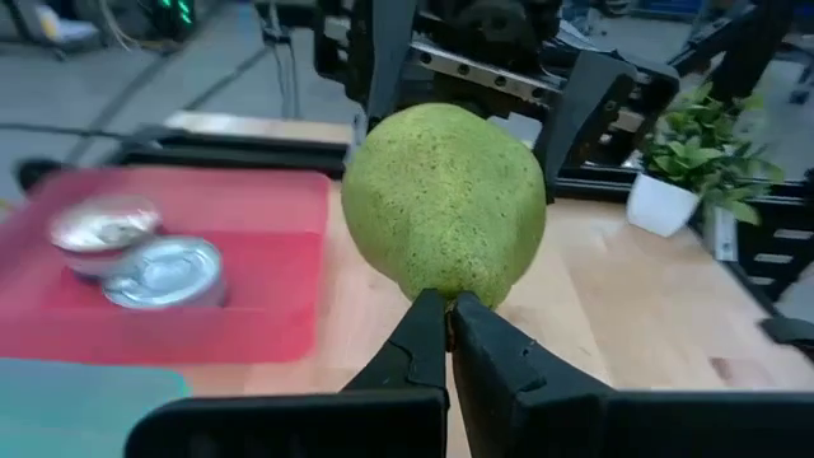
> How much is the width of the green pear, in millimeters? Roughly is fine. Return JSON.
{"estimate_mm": 69}
